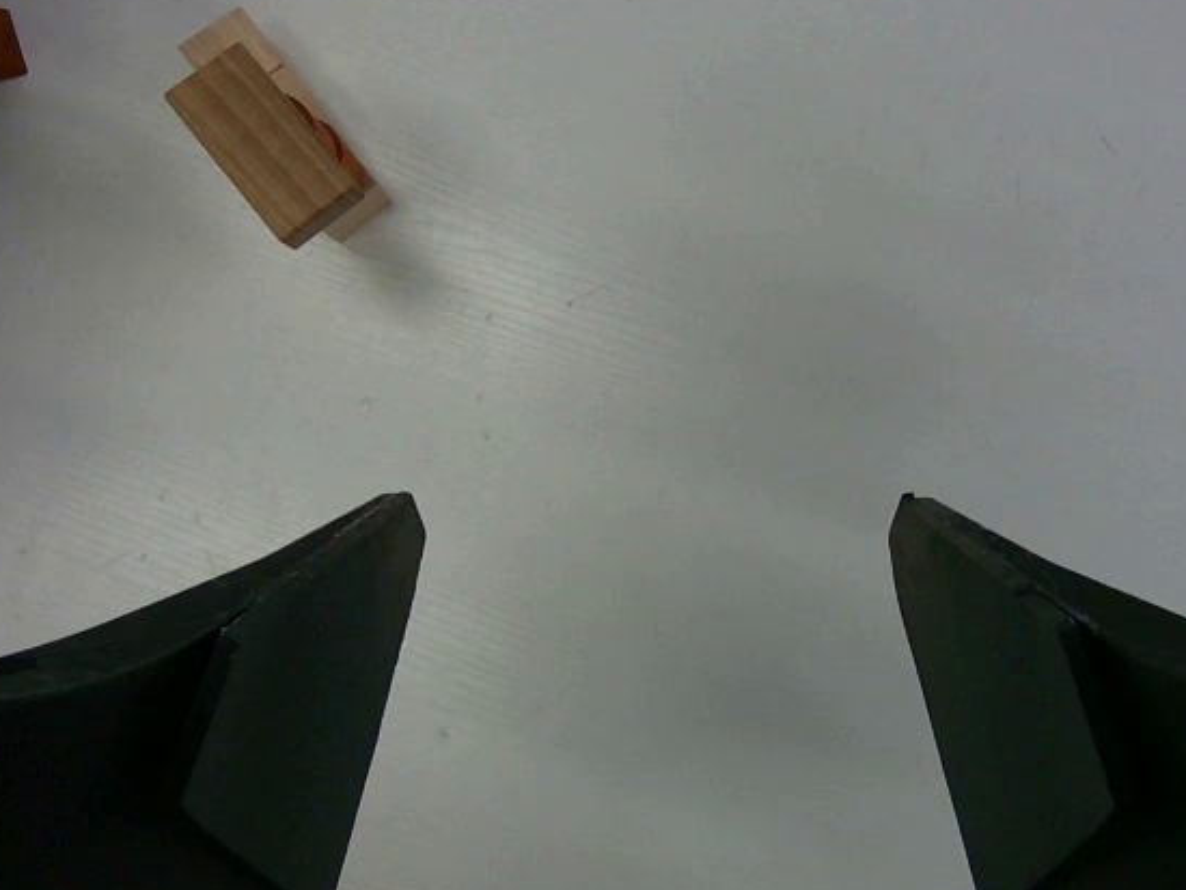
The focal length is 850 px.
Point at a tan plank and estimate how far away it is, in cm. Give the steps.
Position in the image: (253, 130)
Opposite edges: (202, 67), (327, 223)
Apparent size = sqrt((327 - 202)**2 + (223 - 67)**2) = 200 px
True size ~ 6.1 cm
Distance from the camera = focal length * true size / apparent size = 850 * 6.1 / 200 = 25.9 cm
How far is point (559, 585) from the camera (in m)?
0.369
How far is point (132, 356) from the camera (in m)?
0.355
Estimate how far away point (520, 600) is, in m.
0.367
